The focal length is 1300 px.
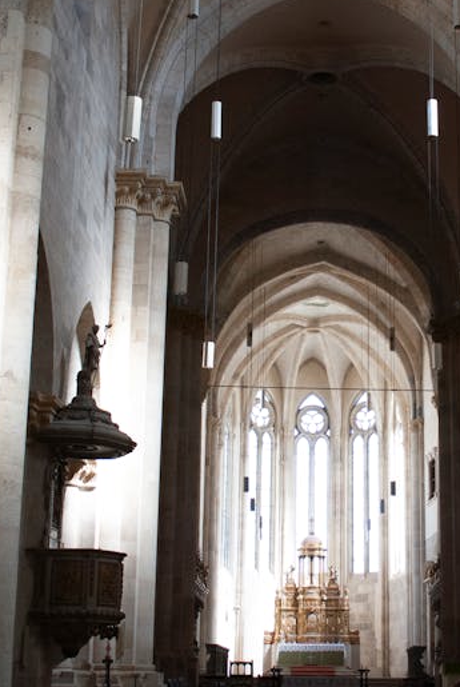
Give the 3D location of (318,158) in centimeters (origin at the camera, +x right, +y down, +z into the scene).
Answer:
(207, -435, 3042)

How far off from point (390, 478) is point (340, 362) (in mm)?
4908

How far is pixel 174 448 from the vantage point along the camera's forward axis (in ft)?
86.9

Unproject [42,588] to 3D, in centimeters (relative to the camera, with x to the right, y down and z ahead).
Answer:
(-210, 275, 1481)

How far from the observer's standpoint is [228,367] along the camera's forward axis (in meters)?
41.3

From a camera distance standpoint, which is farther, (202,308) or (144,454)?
(202,308)

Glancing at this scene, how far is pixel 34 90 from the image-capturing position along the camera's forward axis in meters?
12.8

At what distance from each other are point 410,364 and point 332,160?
36.6 feet

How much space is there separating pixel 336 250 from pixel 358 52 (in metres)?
11.4

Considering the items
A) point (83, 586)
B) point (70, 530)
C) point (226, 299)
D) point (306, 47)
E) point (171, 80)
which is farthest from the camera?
point (226, 299)

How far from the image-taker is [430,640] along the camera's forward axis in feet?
115

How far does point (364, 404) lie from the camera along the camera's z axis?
156 ft

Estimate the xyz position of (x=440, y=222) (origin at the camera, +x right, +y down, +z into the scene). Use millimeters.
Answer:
(4755, -2740, 29139)

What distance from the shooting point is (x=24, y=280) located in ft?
40.6

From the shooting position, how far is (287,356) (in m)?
47.7

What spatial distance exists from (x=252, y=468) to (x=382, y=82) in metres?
22.1

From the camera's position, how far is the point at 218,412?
133ft

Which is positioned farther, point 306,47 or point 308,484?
point 308,484

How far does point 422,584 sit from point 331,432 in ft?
32.1

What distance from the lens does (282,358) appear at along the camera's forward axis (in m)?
47.7

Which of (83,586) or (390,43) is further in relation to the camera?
(390,43)

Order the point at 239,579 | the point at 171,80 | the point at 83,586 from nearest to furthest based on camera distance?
the point at 83,586 → the point at 171,80 → the point at 239,579

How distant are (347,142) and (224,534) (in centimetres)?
1751
